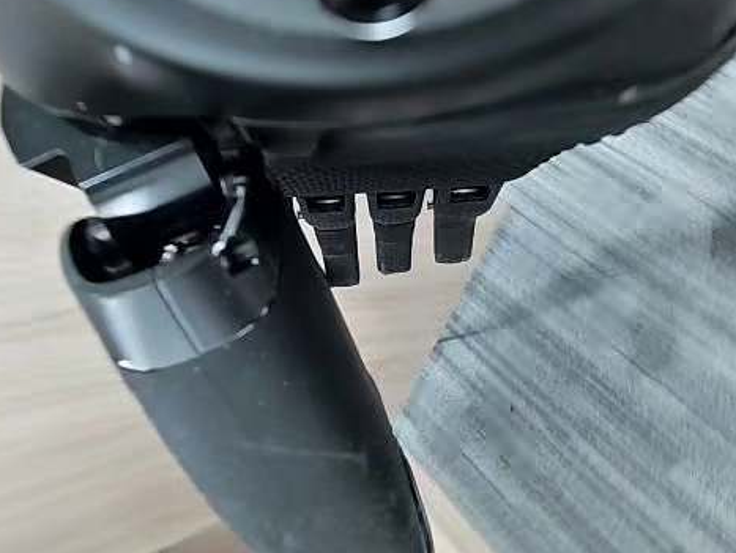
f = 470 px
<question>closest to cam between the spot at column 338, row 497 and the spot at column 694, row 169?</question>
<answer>the spot at column 338, row 497</answer>
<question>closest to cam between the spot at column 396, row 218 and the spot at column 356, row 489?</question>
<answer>the spot at column 356, row 489</answer>
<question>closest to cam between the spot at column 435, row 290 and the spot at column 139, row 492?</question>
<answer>the spot at column 139, row 492</answer>
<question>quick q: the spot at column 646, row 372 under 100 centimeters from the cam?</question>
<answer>yes</answer>
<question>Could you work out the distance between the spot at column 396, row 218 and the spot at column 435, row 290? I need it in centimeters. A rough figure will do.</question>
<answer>about 52 centimeters</answer>
